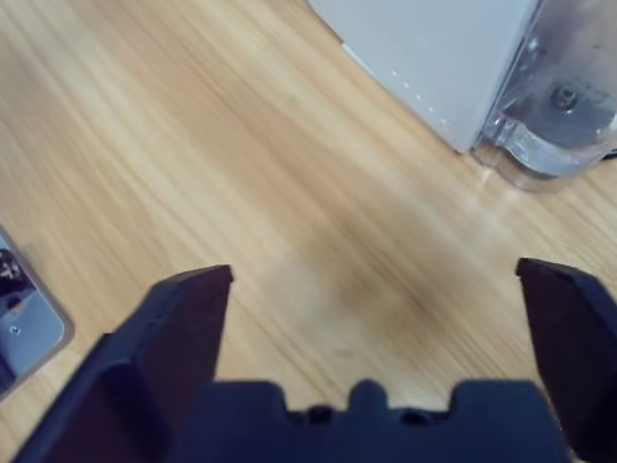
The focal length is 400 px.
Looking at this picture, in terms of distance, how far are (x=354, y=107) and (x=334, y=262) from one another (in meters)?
0.12

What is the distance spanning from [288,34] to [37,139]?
0.20m

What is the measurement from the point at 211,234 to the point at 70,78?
6.67 inches

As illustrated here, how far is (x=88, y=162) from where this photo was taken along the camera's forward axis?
31.7 cm

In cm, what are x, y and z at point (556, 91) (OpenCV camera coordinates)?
(12.3, -7.0, 19.5)

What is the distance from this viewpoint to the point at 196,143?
0.31 m

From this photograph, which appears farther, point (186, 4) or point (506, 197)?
point (186, 4)

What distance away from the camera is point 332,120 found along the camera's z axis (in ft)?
0.99

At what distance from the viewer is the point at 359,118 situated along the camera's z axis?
30.0 centimetres

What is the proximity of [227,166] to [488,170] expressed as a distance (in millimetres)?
182

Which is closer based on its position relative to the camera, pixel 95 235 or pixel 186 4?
pixel 95 235

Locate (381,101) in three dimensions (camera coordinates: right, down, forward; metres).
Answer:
(0.054, -0.094, 0.303)

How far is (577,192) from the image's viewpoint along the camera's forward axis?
0.26 metres

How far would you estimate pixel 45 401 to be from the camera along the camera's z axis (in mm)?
265

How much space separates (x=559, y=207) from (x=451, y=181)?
76 mm

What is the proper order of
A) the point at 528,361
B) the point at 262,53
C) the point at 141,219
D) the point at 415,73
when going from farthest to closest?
1. the point at 262,53
2. the point at 141,219
3. the point at 415,73
4. the point at 528,361

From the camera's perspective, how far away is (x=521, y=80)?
20.8cm

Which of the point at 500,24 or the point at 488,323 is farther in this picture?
the point at 488,323

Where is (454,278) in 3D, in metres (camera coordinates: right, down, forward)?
(0.095, 0.030, 0.252)

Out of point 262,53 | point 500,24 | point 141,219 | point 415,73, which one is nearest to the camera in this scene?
point 500,24

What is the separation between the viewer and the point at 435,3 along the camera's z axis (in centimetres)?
21.1

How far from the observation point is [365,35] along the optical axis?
0.29m

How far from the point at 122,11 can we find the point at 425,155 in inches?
10.40
